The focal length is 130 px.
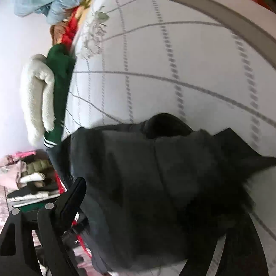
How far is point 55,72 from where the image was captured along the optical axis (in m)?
0.264

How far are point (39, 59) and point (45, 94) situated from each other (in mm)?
105

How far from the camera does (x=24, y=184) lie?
117.0 cm

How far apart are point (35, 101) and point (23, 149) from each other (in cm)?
171.0

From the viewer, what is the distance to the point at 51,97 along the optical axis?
0.986 feet

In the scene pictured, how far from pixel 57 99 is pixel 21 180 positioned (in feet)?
5.348

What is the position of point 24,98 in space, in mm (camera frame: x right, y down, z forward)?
(-320, -120, 259)

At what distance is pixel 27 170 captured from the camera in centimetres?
121.5

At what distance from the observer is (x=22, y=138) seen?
1.184 m

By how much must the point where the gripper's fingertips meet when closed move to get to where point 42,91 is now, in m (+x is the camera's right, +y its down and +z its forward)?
(-0.259, -0.179, 0.155)

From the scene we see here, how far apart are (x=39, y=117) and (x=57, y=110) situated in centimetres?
6.9

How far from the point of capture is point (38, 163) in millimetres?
1362

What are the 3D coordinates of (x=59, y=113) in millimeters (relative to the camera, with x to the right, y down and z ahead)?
(-234, -77, 342)

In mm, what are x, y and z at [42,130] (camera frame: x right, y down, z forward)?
(-321, -31, 362)

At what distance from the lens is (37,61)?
219 mm

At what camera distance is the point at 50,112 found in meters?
0.319

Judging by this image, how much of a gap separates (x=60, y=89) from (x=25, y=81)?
113mm

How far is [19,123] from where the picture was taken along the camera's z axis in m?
1.024

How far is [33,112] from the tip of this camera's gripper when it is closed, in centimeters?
36.5

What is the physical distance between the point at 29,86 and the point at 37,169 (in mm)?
1556
